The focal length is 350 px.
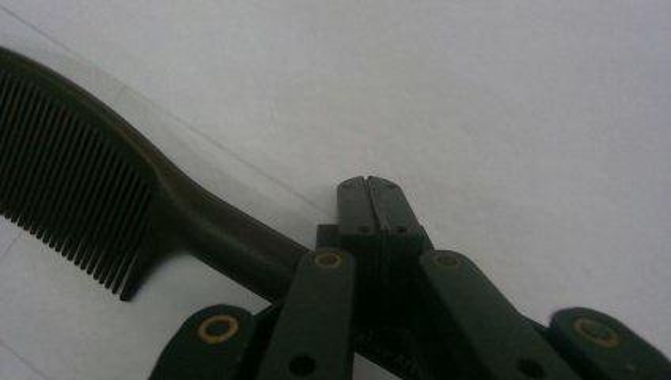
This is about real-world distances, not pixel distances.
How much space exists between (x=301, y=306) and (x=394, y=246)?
0.026 meters

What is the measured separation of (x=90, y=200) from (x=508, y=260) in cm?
12.6

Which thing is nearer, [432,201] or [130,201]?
[130,201]

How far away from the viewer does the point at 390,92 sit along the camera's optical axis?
4.62 inches

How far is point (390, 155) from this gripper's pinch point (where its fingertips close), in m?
0.020

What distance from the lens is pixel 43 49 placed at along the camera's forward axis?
0.405 ft

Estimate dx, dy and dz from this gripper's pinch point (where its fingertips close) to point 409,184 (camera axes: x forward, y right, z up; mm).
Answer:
(1, 16, 8)

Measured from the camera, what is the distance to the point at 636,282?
4.24 inches

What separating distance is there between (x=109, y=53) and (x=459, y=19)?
125mm

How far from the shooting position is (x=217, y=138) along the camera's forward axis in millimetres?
118

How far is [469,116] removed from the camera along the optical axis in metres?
0.115

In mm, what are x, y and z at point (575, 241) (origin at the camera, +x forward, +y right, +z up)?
(110, 77, -17)

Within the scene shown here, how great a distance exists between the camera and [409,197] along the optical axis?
0.113 m

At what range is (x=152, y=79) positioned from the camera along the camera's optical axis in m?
0.121

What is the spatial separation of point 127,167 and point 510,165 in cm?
11.6

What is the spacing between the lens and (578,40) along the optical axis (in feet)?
0.382

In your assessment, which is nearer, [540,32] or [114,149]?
[114,149]

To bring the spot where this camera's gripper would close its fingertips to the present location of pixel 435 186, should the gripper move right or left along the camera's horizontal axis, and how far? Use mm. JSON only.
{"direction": "right", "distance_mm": 24}

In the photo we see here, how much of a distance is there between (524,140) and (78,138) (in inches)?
5.30

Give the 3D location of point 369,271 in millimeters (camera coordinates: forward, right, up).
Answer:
(76, 8, -18)

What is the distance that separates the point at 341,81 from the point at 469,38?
0.047 m

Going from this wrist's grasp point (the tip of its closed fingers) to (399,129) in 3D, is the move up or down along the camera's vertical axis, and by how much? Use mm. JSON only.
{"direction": "up", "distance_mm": 27}

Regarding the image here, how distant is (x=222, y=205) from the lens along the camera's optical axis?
0.298ft

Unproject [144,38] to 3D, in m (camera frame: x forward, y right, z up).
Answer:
(0.123, -0.068, 0.054)
